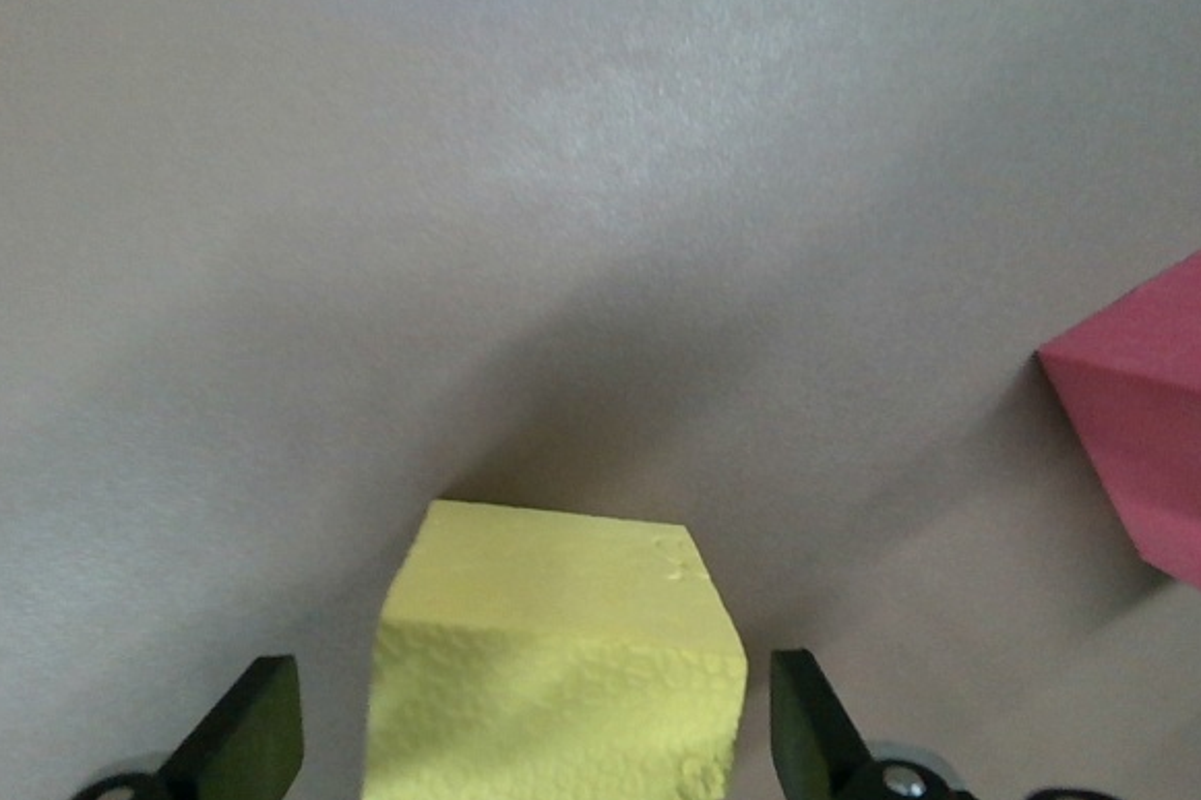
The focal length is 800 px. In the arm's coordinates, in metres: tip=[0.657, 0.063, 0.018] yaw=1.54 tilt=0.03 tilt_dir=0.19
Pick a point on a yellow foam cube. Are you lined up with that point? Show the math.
Yellow foam cube: pixel (555, 708)
Going straight down, the gripper lands at: (537, 662)
Offset right in the image ≈ 0.005 m
Offset up in the image ≈ 0.014 m (measured in the arm's xy plane; from this camera angle, the point appears below the landing spot)
Image right, in the arm's axes = (cos(yaw), sin(yaw)) = (cos(1.54), sin(1.54)) = (0.031, 1.000)
Image up, in the arm's axes = (-sin(yaw), cos(yaw)) = (-1.000, 0.031)
Move = offset right × image right + offset up × image up = 0.005 × (0.031, 1.000) + 0.014 × (-1.000, 0.031) = (-0.014, 0.005) m
Target = tip + move = (0.657, 0.063) + (-0.014, 0.005) = (0.643, 0.068) m
Length of the move = √((-0.014)² + 0.005²) = 0.015 m
Lined up (within 0.02 m)? 0.015 < 0.02, so yes
